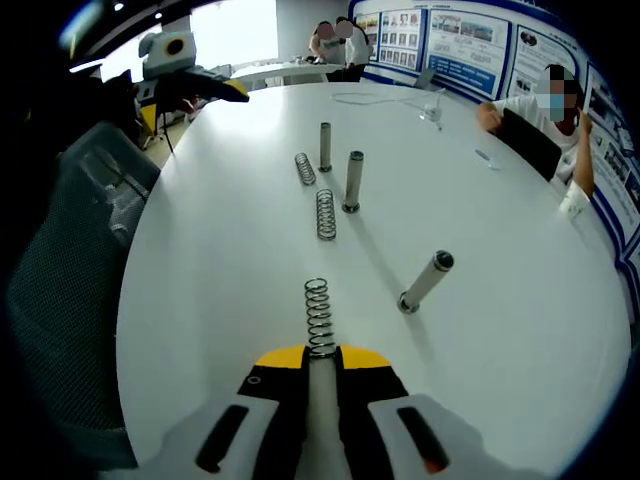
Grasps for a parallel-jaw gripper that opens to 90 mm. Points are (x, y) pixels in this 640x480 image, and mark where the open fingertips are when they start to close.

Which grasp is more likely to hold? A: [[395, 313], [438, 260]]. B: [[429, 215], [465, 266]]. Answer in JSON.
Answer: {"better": "A", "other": "misses"}

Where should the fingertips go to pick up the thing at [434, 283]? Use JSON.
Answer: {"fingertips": [[395, 267], [448, 306]]}

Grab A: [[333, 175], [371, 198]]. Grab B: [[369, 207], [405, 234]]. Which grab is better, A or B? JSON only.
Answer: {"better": "A", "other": "misses"}

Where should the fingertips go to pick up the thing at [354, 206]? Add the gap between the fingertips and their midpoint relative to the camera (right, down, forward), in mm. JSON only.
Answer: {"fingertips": [[323, 184], [382, 188]], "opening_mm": 52, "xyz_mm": [25, -52, 174]}

